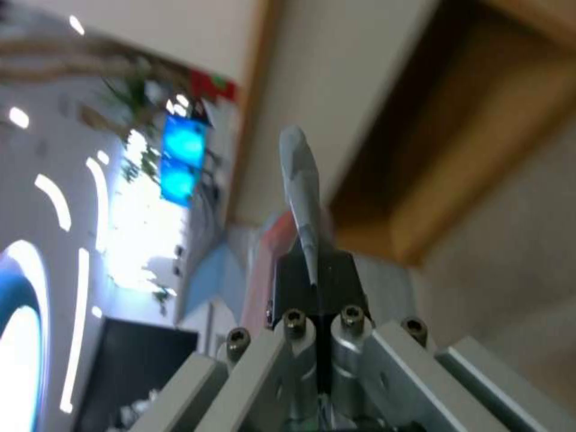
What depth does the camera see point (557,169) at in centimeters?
43.2 cm
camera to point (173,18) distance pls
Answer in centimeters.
63.8 cm
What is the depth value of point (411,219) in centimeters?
63.4 cm
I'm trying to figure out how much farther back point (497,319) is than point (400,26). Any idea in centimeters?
19.6 cm
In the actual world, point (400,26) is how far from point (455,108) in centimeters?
33.8 cm
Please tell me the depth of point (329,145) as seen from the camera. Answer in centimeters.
39.0 cm
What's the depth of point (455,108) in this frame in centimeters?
55.8 cm
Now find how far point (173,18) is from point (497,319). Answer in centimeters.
76.9 cm
